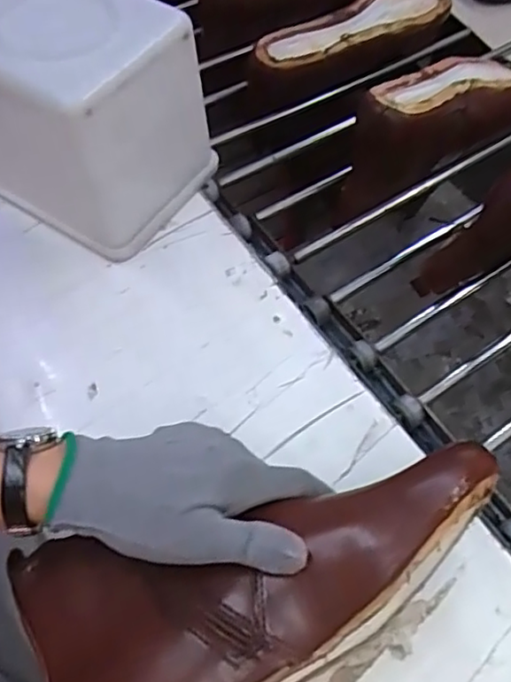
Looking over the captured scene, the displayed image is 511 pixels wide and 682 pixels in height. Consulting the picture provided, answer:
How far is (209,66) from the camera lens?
2.299ft

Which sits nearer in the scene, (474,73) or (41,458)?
(41,458)

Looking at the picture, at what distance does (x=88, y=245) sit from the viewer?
517 millimetres

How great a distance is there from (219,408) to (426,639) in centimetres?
19.7

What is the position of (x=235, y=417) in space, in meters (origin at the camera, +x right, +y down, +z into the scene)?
(-0.014, 0.054, 0.450)

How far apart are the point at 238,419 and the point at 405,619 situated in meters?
0.165

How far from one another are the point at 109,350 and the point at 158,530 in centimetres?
18.3

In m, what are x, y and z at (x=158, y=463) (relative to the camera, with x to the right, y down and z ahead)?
(-0.052, 0.066, 0.348)

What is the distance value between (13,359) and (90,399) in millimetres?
72

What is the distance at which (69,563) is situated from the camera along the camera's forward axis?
37.7cm

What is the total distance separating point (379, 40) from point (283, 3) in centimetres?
17.8

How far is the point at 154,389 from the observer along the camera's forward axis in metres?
0.459

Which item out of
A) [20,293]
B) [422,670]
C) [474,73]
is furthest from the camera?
[474,73]

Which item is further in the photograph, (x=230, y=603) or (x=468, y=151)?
(x=468, y=151)

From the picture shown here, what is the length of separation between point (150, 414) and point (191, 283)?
0.112m

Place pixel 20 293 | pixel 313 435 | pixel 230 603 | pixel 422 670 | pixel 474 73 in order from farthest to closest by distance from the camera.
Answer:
pixel 474 73 > pixel 20 293 > pixel 313 435 > pixel 422 670 > pixel 230 603

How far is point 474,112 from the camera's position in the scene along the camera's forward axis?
573 millimetres

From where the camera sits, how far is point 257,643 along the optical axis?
1.040 feet

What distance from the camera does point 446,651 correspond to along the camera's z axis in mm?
378

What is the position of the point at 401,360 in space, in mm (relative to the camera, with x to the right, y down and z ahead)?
(165, 21, 677)

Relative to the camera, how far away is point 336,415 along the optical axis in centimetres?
44.7

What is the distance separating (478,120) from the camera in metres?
0.584
